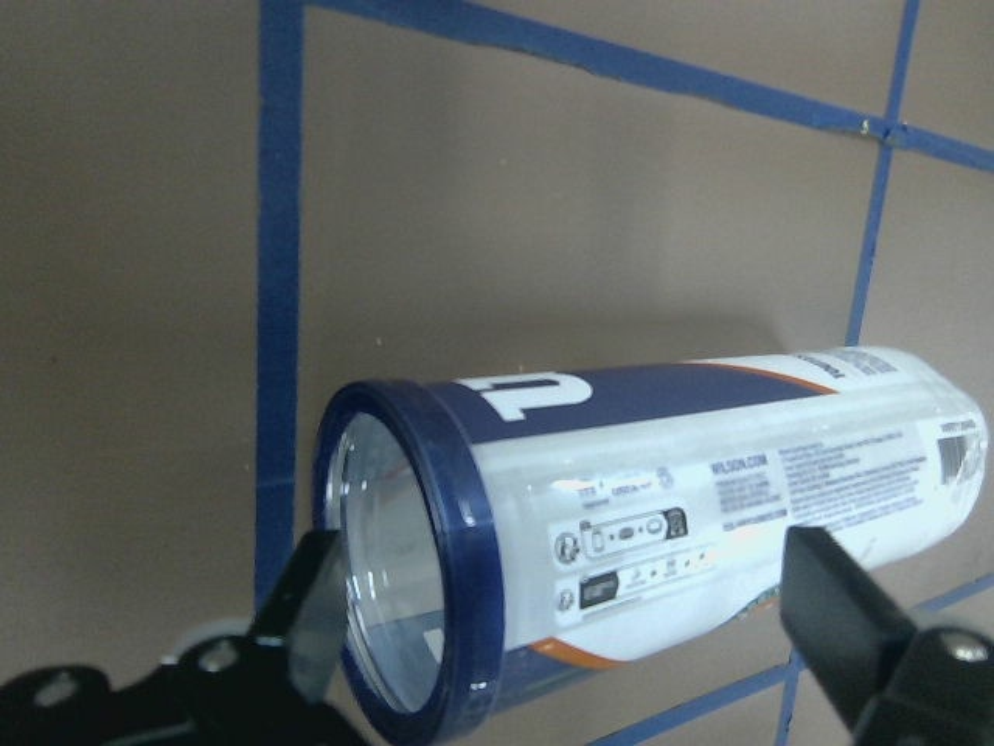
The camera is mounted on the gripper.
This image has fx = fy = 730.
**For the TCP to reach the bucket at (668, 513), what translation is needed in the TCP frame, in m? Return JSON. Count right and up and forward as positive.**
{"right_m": 0.022, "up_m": 0.010, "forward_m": -0.004}

